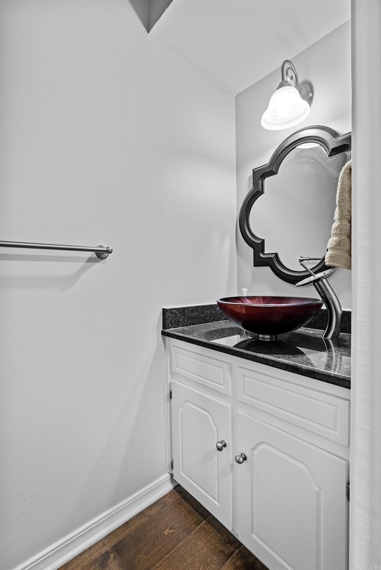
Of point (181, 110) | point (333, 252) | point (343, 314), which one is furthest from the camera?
point (181, 110)

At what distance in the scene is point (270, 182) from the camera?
1560mm

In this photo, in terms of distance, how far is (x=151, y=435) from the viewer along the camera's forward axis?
1381mm

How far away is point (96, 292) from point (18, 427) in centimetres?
54

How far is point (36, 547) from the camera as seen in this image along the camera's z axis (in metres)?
1.04

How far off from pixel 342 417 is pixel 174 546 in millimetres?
896

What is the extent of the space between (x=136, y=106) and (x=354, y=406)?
1.40 metres

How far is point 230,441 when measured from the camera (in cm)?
110

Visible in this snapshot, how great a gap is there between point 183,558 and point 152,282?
1085mm

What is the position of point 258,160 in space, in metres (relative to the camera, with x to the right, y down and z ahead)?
(0.38, -0.69, 1.62)

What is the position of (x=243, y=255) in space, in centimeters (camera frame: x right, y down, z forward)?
(31, -17, 173)

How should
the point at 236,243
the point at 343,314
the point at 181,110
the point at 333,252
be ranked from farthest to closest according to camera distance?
the point at 236,243, the point at 181,110, the point at 343,314, the point at 333,252

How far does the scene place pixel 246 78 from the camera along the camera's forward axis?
1605 millimetres

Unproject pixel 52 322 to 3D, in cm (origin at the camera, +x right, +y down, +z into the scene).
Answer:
(-51, 14, 108)

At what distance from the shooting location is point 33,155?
1.03 m

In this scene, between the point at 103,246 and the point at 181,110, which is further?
the point at 181,110

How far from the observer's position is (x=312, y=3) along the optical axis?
1.20 m

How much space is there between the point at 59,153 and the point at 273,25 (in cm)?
111

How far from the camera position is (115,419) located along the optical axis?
1.25 meters

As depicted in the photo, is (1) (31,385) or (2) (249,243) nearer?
(1) (31,385)

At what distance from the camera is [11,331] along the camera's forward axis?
3.24 feet

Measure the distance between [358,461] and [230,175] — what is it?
157 centimetres
